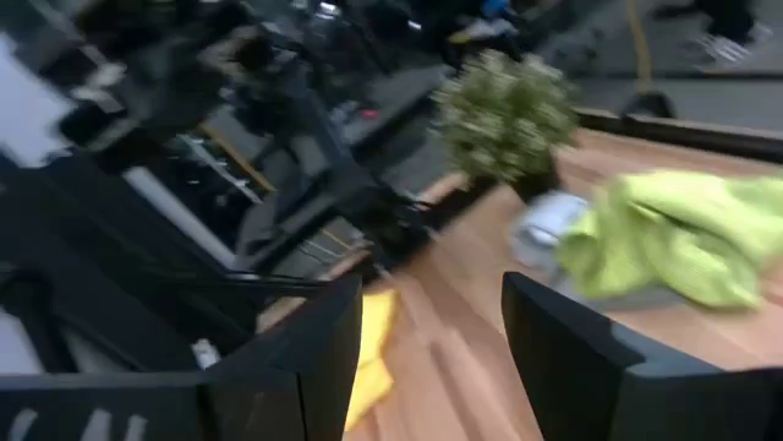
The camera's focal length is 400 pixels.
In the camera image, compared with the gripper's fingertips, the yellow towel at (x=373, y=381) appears lower.
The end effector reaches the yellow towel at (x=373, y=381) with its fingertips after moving 42 mm left, 306 mm down and 299 mm forward.
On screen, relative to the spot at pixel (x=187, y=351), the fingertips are higher.
